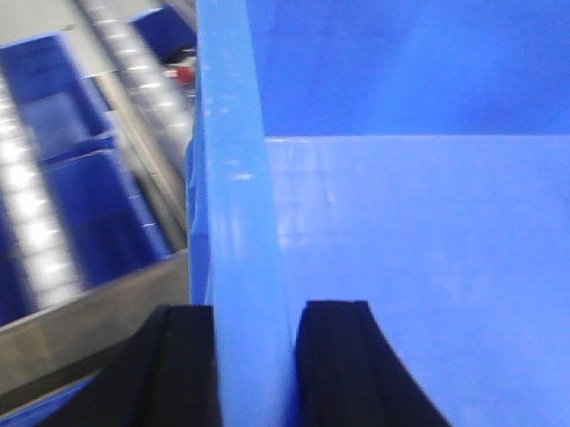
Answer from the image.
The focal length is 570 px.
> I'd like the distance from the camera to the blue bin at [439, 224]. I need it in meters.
0.340 m
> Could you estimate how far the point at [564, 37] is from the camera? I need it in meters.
0.325 m
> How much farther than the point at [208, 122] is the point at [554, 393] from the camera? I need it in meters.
0.149 m
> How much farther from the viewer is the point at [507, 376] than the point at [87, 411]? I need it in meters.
0.221 m
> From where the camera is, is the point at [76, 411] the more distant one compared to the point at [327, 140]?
no
